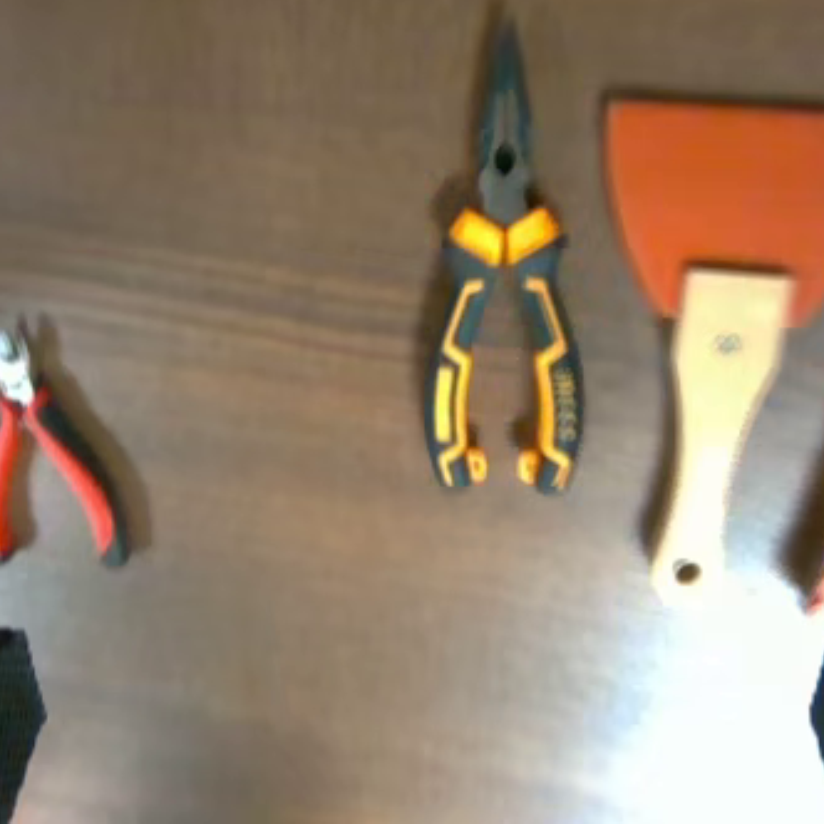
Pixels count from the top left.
the red-handled pliers at (23,403) left-right relation to gripper - left
the red-handled pliers at (23,403) along-axis offset from fingertips - 23 cm
